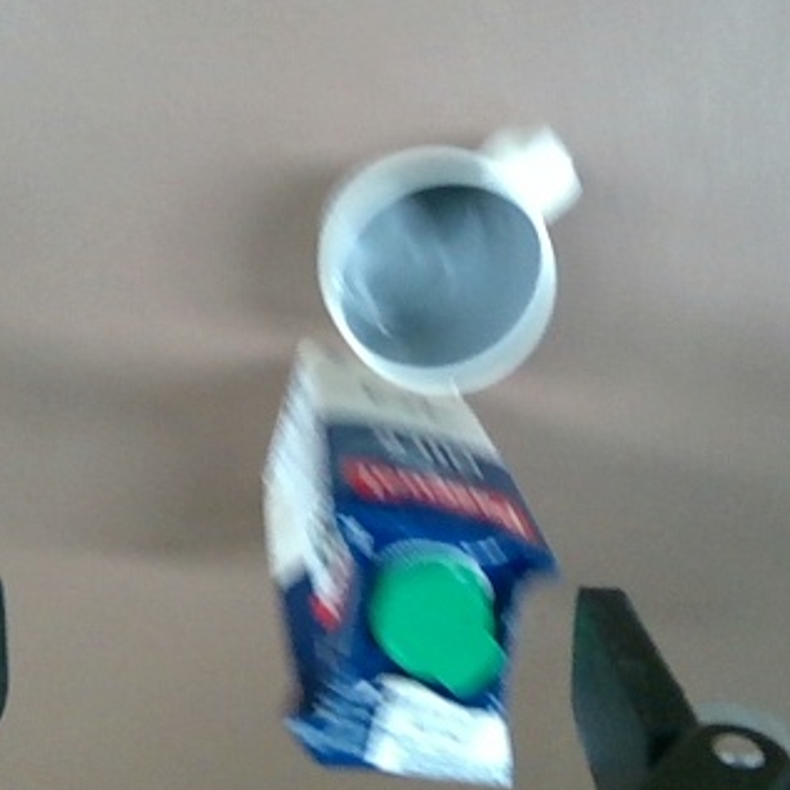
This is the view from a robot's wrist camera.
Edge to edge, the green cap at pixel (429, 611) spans 3.1 centimetres.
